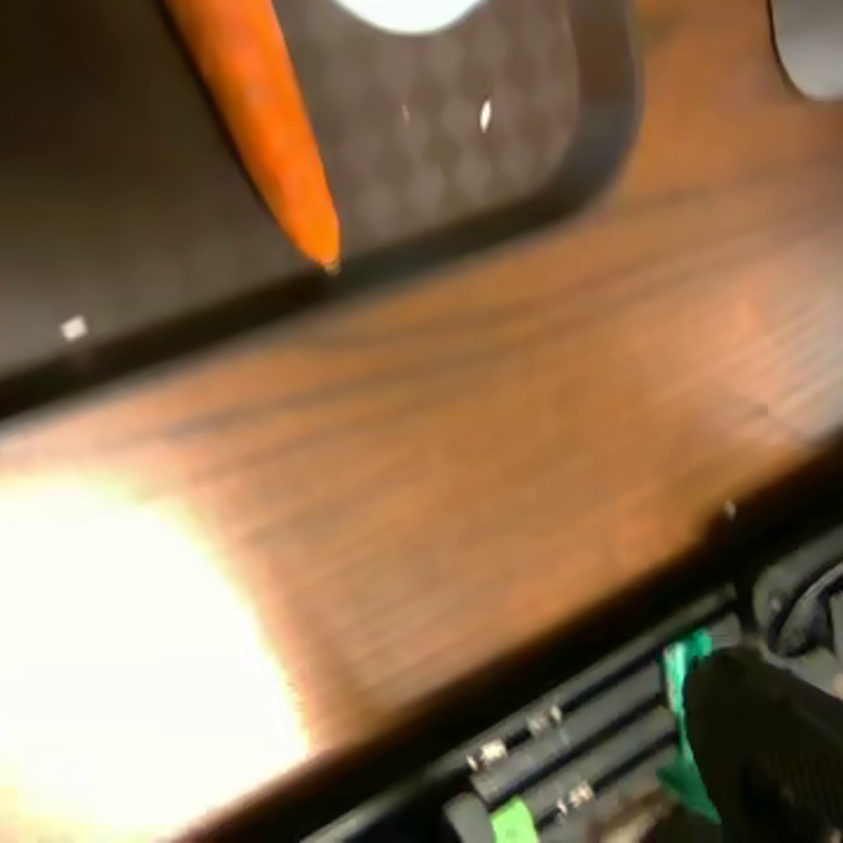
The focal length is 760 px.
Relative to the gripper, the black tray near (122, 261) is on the left.
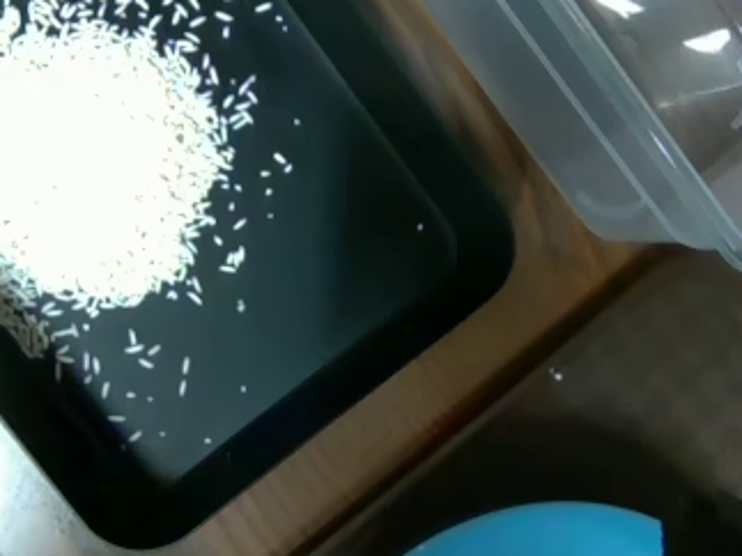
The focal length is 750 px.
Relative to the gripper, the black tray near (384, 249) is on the right.
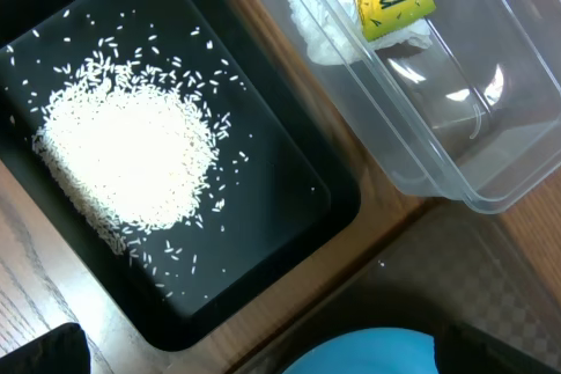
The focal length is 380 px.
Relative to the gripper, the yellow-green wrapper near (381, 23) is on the right.
